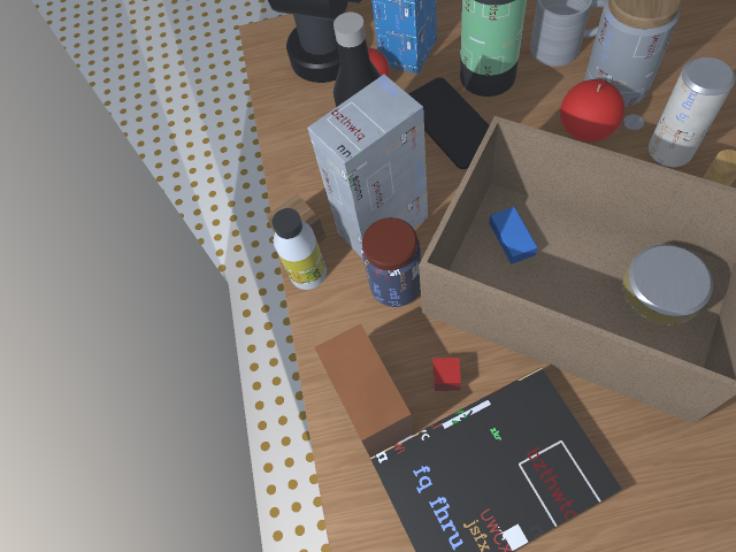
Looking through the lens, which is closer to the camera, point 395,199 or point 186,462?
point 395,199

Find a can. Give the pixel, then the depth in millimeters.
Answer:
(690, 110), 692 millimeters

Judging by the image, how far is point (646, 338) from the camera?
685 mm

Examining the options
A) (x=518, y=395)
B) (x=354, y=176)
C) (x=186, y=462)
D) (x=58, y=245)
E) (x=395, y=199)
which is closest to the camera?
(x=354, y=176)

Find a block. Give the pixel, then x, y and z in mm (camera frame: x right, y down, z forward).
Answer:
(366, 390), at (-2, 110, 610)

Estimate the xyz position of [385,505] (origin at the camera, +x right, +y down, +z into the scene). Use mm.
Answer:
(18, 231, 641)

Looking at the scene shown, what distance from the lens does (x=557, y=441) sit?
630mm

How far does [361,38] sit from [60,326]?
0.471 metres

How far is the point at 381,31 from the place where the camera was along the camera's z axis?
0.850 metres

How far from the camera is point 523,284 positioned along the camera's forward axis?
2.392 ft

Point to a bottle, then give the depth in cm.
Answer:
[298, 250], 68.0 cm

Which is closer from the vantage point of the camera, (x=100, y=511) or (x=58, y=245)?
(x=100, y=511)

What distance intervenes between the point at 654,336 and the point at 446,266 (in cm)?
23.6

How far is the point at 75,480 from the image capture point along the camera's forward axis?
69.1 centimetres

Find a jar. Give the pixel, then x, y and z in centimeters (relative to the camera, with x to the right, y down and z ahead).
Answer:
[392,261], at (2.5, -1.5, 64.4)

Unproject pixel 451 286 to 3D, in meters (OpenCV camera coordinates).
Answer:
(0.083, 0.011, 0.631)

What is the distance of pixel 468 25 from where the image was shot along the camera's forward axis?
0.775m

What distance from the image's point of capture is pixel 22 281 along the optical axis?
68.3 centimetres

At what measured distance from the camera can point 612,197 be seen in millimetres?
710

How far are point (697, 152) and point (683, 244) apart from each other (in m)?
0.142

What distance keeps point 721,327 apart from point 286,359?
1.087 metres
